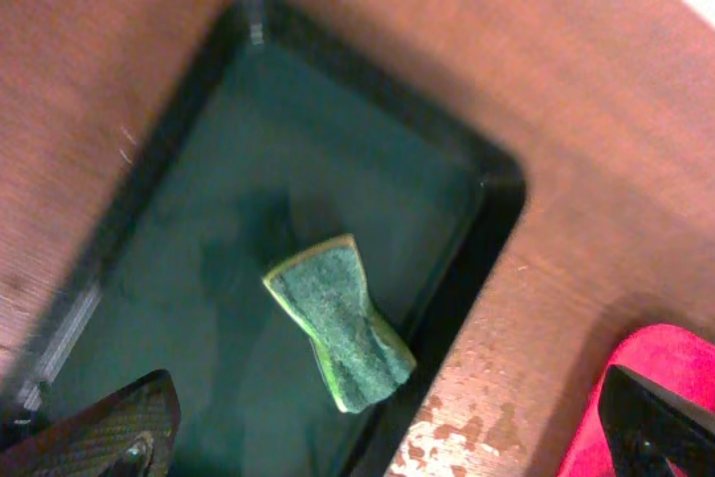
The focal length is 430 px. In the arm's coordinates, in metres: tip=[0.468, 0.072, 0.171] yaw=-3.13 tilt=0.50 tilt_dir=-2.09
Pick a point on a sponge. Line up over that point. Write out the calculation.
Sponge: pixel (315, 284)
Going straight down, the gripper lands at: (319, 295)
Error right in the picture ≈ -0.002 m
Error up in the picture ≈ 0.006 m
Picture right, in the arm's axes = (cos(yaw), sin(yaw)) = (cos(-3.13), sin(-3.13)) = (-1.000, -0.012)
Picture up, in the arm's axes = (-sin(yaw), cos(yaw)) = (0.012, -1.000)
Move = error right * picture right + error up * picture up = -0.002 * (-1.000, -0.012) + 0.006 * (0.012, -1.000) = (0.002, -0.006) m
Target = tip + move = (0.468, 0.072) + (0.002, -0.006) = (0.470, 0.066) m
Length of the move = sqrt(0.002^2 + (-0.006)^2) = 0.006 m
Lined up before the move (within 0.02 m)? 0.006 < 0.02, so yes
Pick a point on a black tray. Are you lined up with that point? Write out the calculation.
Black tray: pixel (301, 151)
Going straight down, the gripper lands at: (319, 295)
Error right in the picture ≈ -0.008 m
Error up in the picture ≈ 0.080 m
Picture right, in the arm's axes = (cos(yaw), sin(yaw)) = (cos(-3.13), sin(-3.13)) = (-1.000, -0.012)
Picture up, in the arm's axes = (-sin(yaw), cos(yaw)) = (0.012, -1.000)
Move = error right * picture right + error up * picture up = -0.008 * (-1.000, -0.012) + 0.080 * (0.012, -1.000) = (0.009, -0.080) m
Target = tip + move = (0.468, 0.072) + (0.009, -0.080) = (0.477, -0.008) m
Length of the move = sqrt(0.009^2 + (-0.080)^2) = 0.081 m
Lined up (within 0.02 m)? 0.081 >= 0.02, so no
